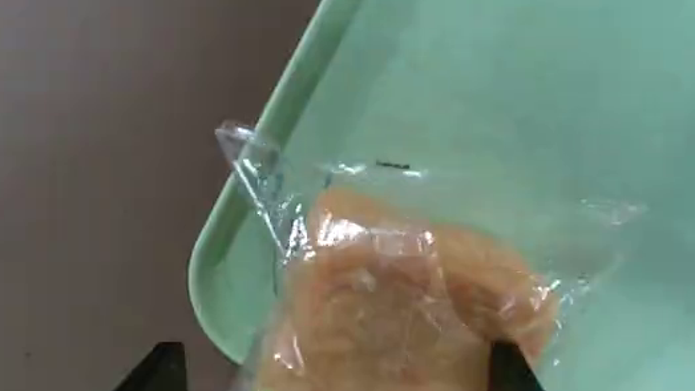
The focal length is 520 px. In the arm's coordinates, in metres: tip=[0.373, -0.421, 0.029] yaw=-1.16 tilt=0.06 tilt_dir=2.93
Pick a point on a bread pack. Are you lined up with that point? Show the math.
Bread pack: pixel (392, 357)
Going straight down, the gripper lands at: (340, 351)
Gap right in the image ≈ 0.015 m
Gap up in the image ≈ 0.004 m
Image right, in the arm's axes = (cos(yaw), sin(yaw)) = (cos(-1.16), sin(-1.16)) = (0.399, -0.917)
Image up, in the arm's axes = (-sin(yaw), cos(yaw)) = (0.917, 0.399)
Move = gap right * image right + gap up * image up = 0.015 * (0.399, -0.917) + 0.004 * (0.917, 0.399) = (0.010, -0.012) m
New position = tip + move = (0.373, -0.421) + (0.010, -0.012) = (0.383, -0.433) m
Distance to move = sqrt(0.010^2 + (-0.012)^2) = 0.016 m
Lined up (within 0.02 m)? 0.016 < 0.02, so yes
